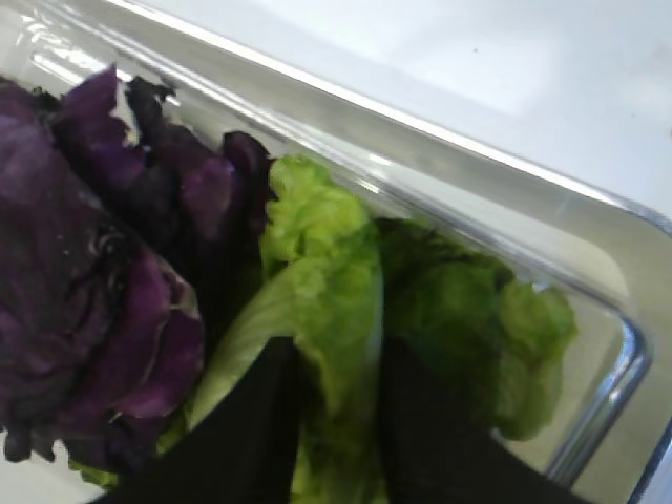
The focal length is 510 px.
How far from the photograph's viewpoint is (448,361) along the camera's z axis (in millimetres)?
111

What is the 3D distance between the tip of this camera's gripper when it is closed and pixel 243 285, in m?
0.037

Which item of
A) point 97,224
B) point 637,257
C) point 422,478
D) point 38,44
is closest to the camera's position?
point 422,478

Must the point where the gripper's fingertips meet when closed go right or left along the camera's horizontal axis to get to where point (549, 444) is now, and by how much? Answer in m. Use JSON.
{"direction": "right", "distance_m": 0.061}

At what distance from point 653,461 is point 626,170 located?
0.272 ft

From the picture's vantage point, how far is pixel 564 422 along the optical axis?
148 mm

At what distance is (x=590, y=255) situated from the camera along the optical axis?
14.4 cm

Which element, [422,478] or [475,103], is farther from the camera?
[475,103]

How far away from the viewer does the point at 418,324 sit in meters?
0.113

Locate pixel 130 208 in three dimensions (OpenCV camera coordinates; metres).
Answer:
(-0.051, -0.007, 0.125)

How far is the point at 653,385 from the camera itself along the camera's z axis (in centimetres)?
14.4

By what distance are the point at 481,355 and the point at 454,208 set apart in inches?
2.03

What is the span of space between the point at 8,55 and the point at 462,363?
168 millimetres

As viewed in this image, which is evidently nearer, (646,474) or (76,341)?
(76,341)

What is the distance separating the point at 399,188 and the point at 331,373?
0.073m

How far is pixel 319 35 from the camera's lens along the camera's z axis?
152 millimetres

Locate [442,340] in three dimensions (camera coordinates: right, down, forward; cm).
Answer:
(2.2, 2.3, 11.1)

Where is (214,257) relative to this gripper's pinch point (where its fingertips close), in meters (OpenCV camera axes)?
(-0.031, -0.028, 0.011)

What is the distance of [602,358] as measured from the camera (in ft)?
0.478

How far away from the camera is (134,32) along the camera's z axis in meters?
0.158

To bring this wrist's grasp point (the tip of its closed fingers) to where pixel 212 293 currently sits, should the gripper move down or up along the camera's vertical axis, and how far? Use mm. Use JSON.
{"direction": "up", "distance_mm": 18}

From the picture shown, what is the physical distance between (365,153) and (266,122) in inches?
1.26

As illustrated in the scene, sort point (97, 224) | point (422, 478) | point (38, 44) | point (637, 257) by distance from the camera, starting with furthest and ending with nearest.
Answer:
point (38, 44) > point (637, 257) > point (97, 224) > point (422, 478)

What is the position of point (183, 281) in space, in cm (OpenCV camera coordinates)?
(-3.5, 1.0, 11.7)

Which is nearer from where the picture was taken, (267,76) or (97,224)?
(97,224)

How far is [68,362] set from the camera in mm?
124
